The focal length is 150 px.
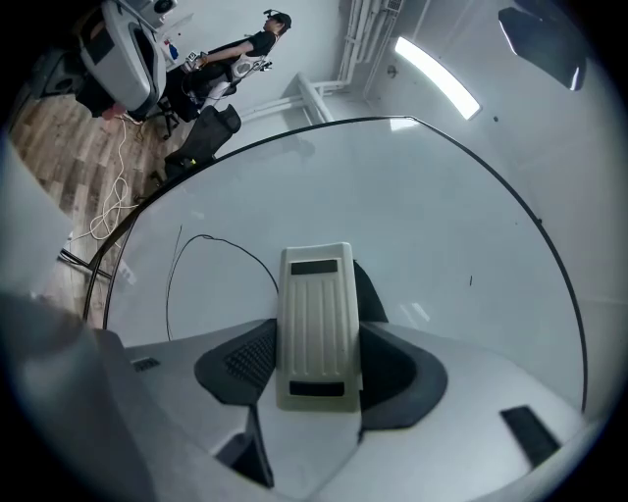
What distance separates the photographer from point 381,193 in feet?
0.523

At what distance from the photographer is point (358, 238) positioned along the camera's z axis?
13.5 cm

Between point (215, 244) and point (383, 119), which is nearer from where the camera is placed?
point (215, 244)

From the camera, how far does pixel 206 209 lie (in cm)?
19.6

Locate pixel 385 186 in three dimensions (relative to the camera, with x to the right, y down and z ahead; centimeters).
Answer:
(8.2, -7.8, 16.4)

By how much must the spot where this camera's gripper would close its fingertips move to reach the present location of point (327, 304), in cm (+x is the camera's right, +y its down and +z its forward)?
(1.3, -2.0, -1.9)

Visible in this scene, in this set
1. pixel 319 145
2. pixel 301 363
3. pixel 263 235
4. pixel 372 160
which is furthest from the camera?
pixel 319 145

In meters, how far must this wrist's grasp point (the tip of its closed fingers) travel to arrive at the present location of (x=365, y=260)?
0.068

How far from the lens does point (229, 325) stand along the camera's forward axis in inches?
4.43

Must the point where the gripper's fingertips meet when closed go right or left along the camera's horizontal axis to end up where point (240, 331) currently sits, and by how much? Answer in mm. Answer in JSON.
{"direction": "left", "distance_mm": 33}

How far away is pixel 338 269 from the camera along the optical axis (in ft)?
0.313

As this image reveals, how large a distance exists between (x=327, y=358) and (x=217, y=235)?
178 millimetres

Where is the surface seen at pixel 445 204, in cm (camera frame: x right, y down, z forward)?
(15.3, -5.5, 14.1)

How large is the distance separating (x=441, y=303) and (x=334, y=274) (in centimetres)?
9.3

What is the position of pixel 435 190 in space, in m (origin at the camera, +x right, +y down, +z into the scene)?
(0.149, -0.077, 0.153)

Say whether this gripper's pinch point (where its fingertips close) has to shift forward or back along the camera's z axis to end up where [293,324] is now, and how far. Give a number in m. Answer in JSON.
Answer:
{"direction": "back", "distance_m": 0.021}

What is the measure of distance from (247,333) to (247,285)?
71 millimetres

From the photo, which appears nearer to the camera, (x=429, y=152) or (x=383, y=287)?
(x=383, y=287)

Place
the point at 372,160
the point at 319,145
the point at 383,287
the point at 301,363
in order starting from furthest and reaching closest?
the point at 319,145
the point at 372,160
the point at 383,287
the point at 301,363

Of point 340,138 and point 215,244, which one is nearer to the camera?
point 215,244

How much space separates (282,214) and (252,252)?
5.4cm

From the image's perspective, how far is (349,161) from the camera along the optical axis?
0.654ft

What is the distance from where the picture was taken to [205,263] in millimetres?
148

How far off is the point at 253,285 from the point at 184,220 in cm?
19.5

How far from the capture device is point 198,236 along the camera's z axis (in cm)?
17.0

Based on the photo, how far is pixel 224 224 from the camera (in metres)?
0.173

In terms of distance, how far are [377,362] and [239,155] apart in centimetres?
39.5
